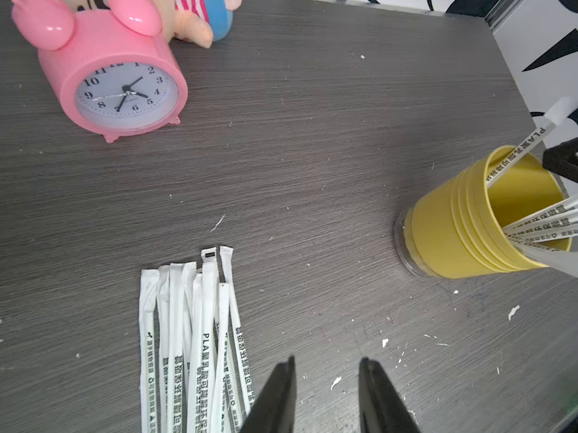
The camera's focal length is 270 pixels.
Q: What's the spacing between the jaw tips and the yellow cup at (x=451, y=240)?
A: 23.0 cm.
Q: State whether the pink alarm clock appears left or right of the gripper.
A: Left.
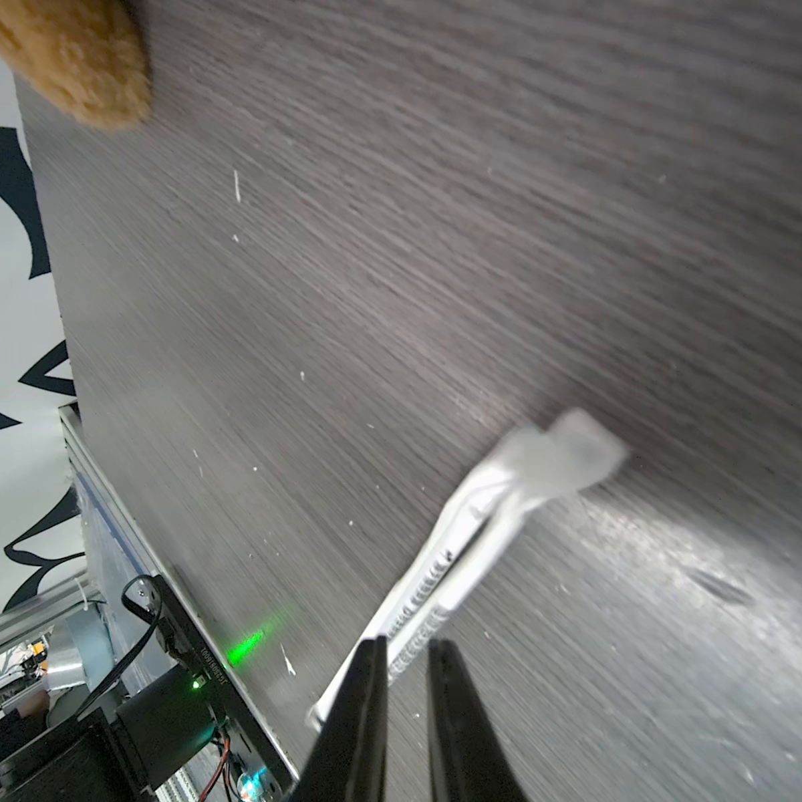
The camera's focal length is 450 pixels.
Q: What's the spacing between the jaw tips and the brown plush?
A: 21.4 cm.
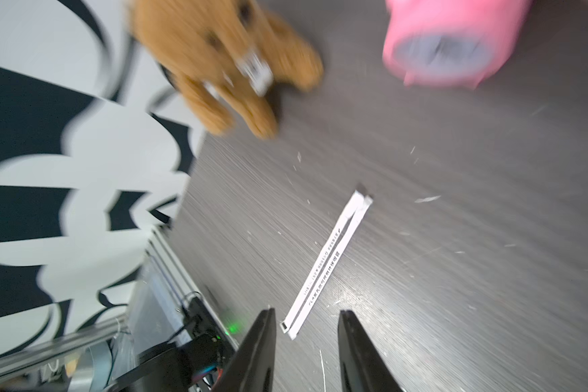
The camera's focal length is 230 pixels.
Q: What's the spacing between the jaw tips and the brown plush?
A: 23.9 cm.
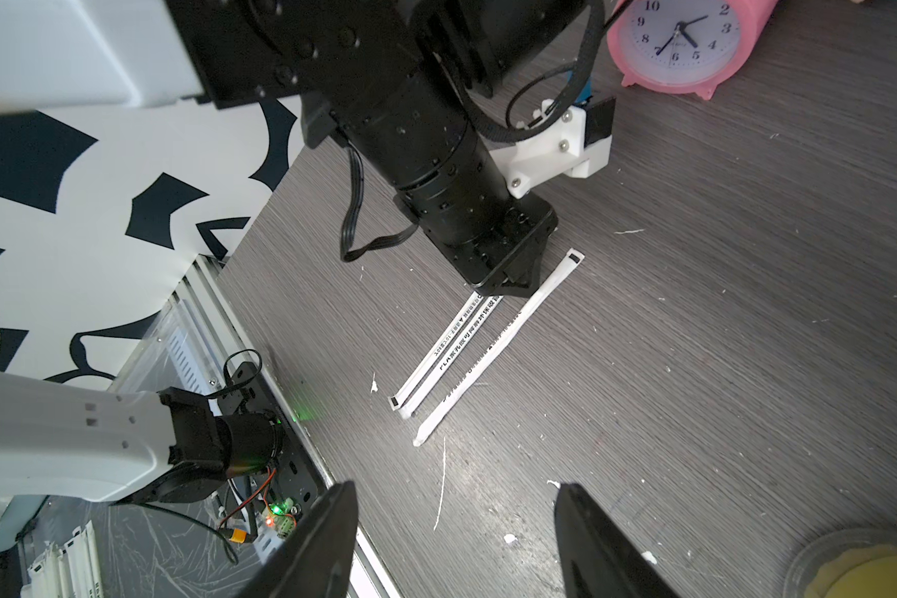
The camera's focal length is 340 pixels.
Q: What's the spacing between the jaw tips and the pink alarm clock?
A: 33.7 cm.
